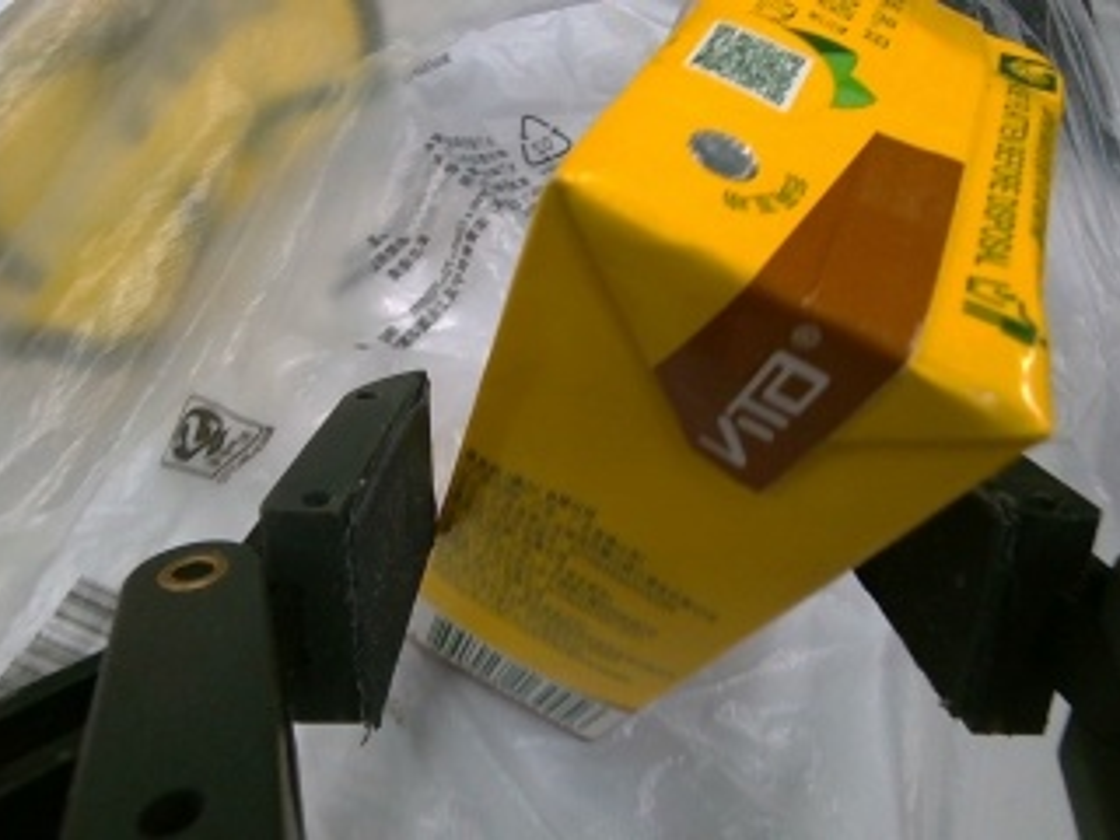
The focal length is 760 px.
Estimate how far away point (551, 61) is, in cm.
23.7
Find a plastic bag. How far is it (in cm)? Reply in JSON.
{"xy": [803, 743], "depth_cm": 14.6}
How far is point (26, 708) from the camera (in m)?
0.062
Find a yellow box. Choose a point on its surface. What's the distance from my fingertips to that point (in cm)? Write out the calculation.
Where the fingertips would meet: pixel (627, 433), depth ≈ 11.2 cm
Yellow box: pixel (768, 376), depth ≈ 5.9 cm
Ahead = object depth − fingertip depth = 5.9 − 11.2 = -5.3 cm
Right of the fingertips ≈ 0.6 cm
Down from the fingertips ≈ -0.5 cm
Straight-line distance = √(ahead² + right² + down²) = √((-5.3)² + 0.6² + (-0.5)²) = 5.4 cm
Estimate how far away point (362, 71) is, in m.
0.200
